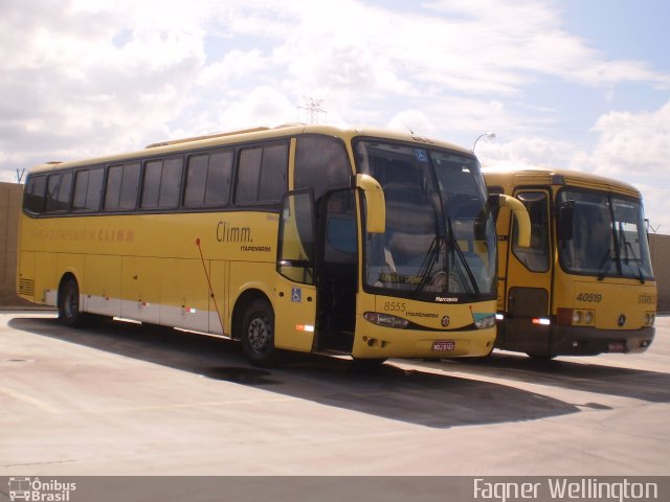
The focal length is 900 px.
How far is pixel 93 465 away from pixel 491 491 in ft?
10.1

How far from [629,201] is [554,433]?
23.8 feet

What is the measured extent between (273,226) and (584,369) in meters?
6.38

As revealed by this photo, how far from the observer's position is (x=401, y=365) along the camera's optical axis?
1520 centimetres

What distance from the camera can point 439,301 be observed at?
12.1m

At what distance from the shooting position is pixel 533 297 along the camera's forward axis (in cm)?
1461

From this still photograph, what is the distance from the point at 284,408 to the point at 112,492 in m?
3.94

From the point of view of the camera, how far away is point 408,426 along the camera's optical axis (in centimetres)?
941

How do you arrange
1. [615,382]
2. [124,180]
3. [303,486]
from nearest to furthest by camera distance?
[303,486] < [615,382] < [124,180]

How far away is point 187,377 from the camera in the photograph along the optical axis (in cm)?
1255

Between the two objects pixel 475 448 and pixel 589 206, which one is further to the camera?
pixel 589 206

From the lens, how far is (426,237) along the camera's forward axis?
39.7ft

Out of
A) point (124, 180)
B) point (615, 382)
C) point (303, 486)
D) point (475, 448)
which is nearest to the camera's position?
point (303, 486)

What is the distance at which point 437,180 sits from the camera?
1252cm

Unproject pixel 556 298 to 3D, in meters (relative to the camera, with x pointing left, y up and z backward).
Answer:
(-3.51, -0.76, -14.32)

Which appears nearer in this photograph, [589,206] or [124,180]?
[589,206]

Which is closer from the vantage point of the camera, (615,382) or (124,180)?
(615,382)

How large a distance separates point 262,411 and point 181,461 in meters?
2.58

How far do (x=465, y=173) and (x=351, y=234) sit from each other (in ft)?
6.80

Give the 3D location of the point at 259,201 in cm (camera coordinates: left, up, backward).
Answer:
(115, 76, -1372)

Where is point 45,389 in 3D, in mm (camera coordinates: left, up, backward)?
(3453, -1654, -10773)

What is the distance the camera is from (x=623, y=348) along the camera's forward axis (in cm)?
1466

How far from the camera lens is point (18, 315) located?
22.2 metres
